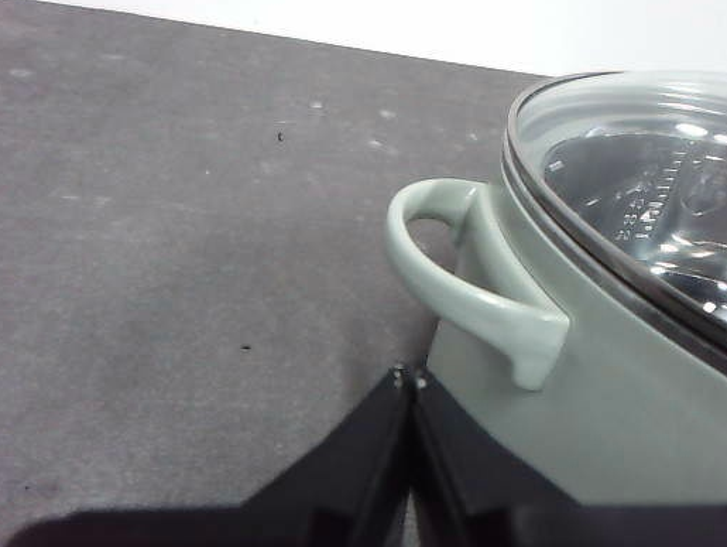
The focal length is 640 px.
- Distance between point 316,228 and point 181,325 please
Report lengths in cm. No need to be exact. Digits only.
= 12
- Distance between point 484,356 and point 596,192 please
Report lengths in cm. No need to be exact. Digits only.
= 11
- Distance between point 7,297 and point 412,75 please
Report lengths in cm. No need to be exact. Digits only.
= 48
- Please report the distance between the lens and point 412,75. Report lengths in cm. No need to be exact. Digits only.
= 69
- Quick one: depth of point 484,356 in cm? No need to be exact. Digits only.
= 21
- Can you see whether point 316,228 or point 7,297 is farther from the camera?
= point 316,228
- Is point 181,325 in excess of 56 centimeters from the lens?
= No
- How far is point 261,395 from where the picture was taken in cm? No need to be exact. Digits only.
= 29
